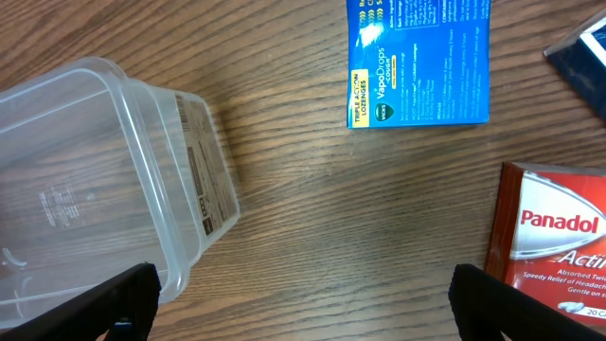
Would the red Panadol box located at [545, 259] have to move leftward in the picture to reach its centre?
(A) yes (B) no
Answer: A
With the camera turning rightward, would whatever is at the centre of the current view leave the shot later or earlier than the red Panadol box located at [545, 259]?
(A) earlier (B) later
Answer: A
